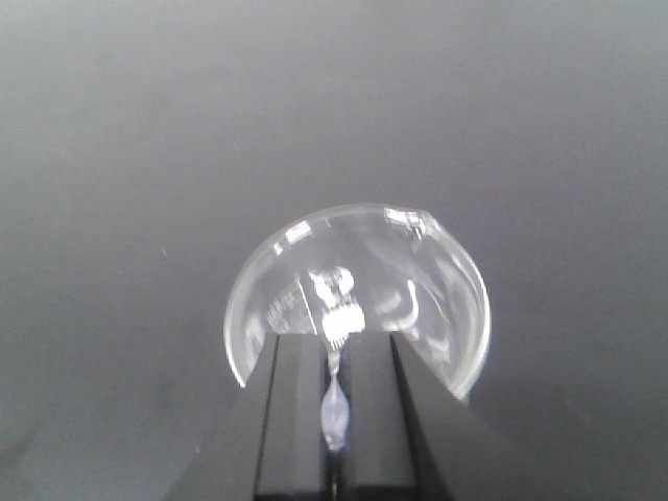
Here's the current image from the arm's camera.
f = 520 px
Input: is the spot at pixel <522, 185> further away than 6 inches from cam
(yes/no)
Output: Yes
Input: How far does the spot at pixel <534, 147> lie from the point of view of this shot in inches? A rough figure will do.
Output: 13
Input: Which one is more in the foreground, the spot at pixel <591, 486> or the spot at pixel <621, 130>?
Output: spot at pixel <591, 486>
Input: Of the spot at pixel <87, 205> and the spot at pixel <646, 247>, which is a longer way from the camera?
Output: spot at pixel <87, 205>
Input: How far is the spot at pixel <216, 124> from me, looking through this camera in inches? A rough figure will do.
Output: 15
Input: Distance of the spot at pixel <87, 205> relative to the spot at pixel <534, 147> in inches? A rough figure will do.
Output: 11
